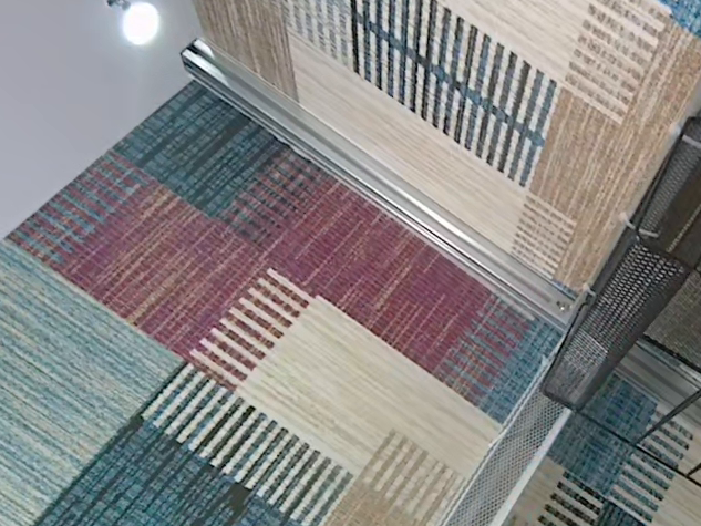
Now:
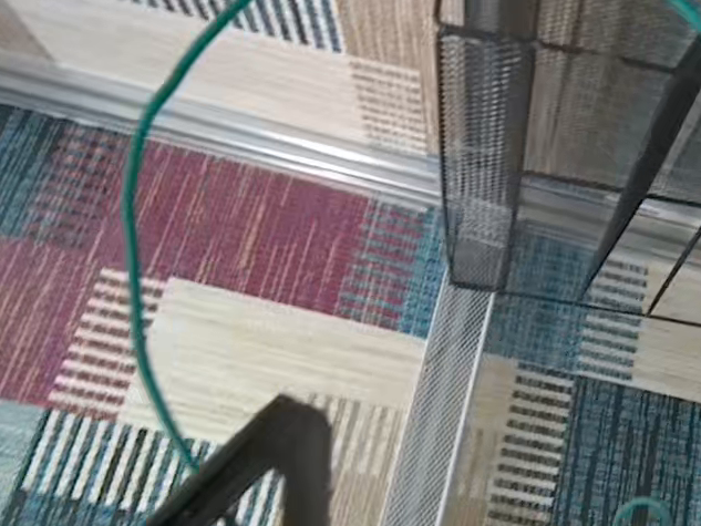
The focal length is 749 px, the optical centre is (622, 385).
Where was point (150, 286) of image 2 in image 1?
[300, 296]
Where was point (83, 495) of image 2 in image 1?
[186, 441]
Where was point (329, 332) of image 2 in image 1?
[424, 387]
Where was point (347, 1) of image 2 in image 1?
[547, 159]
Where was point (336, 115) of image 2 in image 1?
[496, 225]
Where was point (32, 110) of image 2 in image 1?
[264, 128]
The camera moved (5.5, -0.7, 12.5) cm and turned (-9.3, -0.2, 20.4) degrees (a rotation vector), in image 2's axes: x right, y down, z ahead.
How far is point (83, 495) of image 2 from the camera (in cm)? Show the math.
Match in image 1: (186, 441)
Lens distortion: small
Without the rotation = (186, 441) rotated by (9.3, 0.2, -20.4) degrees = (221, 468)
Disparity in x = 221 - 83 = 138 px
Pixels from centre = 221 - 622 = -401 px
Depth = (focal length * move right - pixels from centre * move ahead) / disparity = (749 * 5.5 - (-401) * 12.5) / 138 = (4119.5 - (-5012.5)) / 138 = 9132 / 138 = 66.2 cm
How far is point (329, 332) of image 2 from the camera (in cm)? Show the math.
Match in image 1: (424, 387)
Lens distortion: small
Without the rotation = (424, 387) rotated by (9.3, 0.2, -20.4) degrees = (417, 336)
Disparity in x = 417 - 329 = 88 px
Pixels from centre = 417 - 622 = -205 px
Depth = (focal length * move right - pixels from centre * move ahead) / disparity = (749 * 5.5 - (-205) * 12.5) / 88 = (4119.5 - (-2562.5)) / 88 = 6682 / 88 = 75.9 cm
